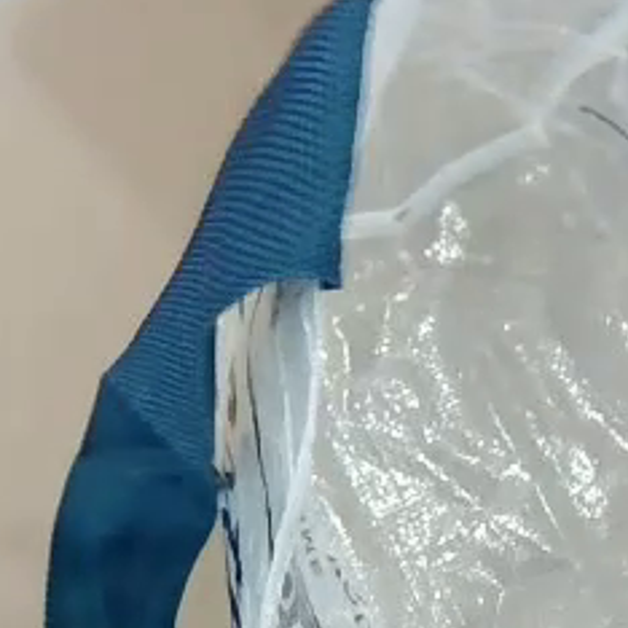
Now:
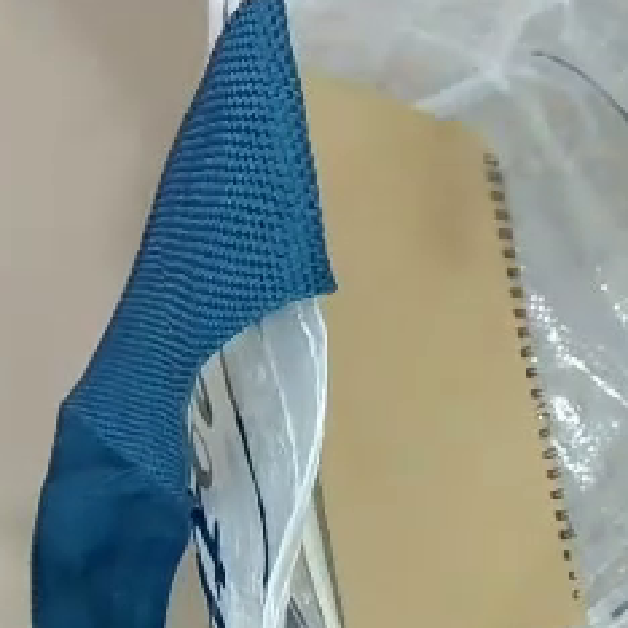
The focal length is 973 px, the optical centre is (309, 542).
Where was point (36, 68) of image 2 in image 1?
[115, 113]
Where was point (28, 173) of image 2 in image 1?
[104, 213]
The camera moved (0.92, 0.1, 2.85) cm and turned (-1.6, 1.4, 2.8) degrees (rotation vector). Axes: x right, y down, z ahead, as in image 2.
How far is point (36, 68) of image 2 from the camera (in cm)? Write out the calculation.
Same point in image 1: (115, 113)
Lens distortion: too large to triangulate
Estimated depth ≈ 37.6 cm
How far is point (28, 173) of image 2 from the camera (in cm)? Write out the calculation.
Same point in image 1: (104, 213)
Lens distortion: too large to triangulate
Estimated depth ≈ 37.9 cm
